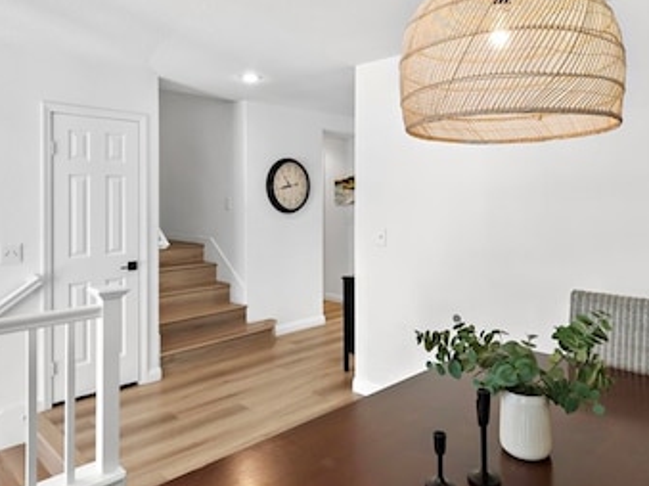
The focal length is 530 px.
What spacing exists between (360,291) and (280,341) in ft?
5.18

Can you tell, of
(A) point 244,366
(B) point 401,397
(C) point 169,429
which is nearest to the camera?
(B) point 401,397

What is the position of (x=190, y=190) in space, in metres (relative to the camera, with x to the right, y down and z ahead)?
(-1.39, -0.56, 5.47)

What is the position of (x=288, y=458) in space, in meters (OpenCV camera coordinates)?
(-0.09, 0.53, 1.36)

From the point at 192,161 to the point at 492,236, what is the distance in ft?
11.3

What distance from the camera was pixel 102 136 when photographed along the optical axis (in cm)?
364

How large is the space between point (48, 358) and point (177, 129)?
2.76 metres

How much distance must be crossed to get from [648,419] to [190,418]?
103 inches

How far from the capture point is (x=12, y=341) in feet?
10.9

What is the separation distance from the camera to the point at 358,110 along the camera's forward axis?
11.9 feet

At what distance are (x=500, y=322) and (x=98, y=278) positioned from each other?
2654mm

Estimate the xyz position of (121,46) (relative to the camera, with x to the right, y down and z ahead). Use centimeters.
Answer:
(-126, -123, 322)

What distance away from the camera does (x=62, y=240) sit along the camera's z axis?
351 cm

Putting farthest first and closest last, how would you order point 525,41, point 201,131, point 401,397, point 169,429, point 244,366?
point 201,131
point 244,366
point 169,429
point 401,397
point 525,41

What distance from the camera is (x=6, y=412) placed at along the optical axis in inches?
130

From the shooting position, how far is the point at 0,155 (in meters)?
3.21

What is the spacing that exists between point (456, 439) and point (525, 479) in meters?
0.23

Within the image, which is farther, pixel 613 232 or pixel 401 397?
pixel 613 232

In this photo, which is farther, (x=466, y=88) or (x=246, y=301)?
(x=246, y=301)

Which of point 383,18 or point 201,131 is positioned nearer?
point 383,18

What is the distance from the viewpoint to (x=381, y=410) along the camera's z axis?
1.64m

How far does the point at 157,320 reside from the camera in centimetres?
413

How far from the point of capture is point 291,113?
529cm
